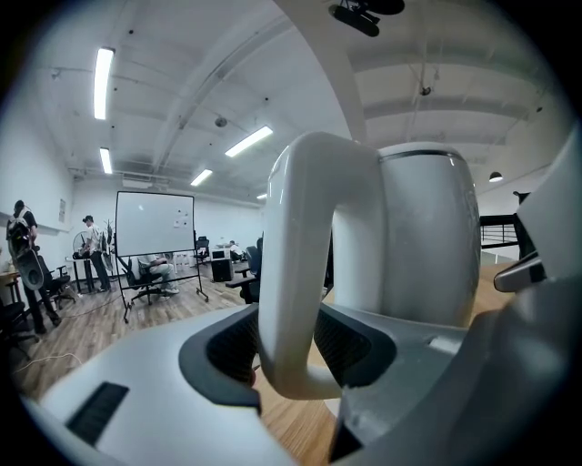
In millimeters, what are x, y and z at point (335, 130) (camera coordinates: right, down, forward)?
(1170, -2745, 3063)

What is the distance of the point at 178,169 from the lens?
388.1 cm

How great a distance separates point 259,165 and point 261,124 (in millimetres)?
2074

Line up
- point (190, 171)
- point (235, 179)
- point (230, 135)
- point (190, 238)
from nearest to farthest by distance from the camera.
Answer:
point (190, 238) → point (230, 135) → point (190, 171) → point (235, 179)

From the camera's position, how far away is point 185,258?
4161 mm

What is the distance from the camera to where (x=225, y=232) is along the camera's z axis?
18.155ft

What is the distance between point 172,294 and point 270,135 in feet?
14.263

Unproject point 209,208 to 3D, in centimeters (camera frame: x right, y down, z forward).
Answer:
(-331.4, -101.8, 509.1)

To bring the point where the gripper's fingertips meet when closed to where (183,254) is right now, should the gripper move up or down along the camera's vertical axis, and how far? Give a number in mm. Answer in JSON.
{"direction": "down", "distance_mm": 678}

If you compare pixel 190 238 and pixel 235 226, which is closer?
pixel 190 238

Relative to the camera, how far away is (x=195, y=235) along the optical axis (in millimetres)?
2005

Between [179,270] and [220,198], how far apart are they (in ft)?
10.497

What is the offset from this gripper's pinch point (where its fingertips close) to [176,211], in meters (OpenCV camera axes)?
(-1.782, -0.400, 1.660)

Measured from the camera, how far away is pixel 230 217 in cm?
572.7

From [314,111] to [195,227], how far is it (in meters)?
5.359

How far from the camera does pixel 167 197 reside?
164.7 centimetres

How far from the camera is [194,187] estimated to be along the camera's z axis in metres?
4.447

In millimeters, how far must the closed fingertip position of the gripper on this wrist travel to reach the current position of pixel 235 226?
6300

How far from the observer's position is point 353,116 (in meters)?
1.114

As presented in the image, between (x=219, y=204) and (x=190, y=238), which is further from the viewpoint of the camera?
(x=219, y=204)

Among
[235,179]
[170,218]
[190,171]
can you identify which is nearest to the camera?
[170,218]

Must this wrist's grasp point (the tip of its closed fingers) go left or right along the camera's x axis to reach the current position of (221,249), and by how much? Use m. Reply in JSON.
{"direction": "left", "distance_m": 1.622}

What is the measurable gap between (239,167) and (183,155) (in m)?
2.049

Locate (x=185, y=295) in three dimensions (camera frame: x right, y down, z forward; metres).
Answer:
(-1.924, 1.130, 2.041)

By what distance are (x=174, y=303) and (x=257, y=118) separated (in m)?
4.025

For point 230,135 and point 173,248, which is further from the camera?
point 230,135

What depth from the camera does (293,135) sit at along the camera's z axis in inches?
129.08
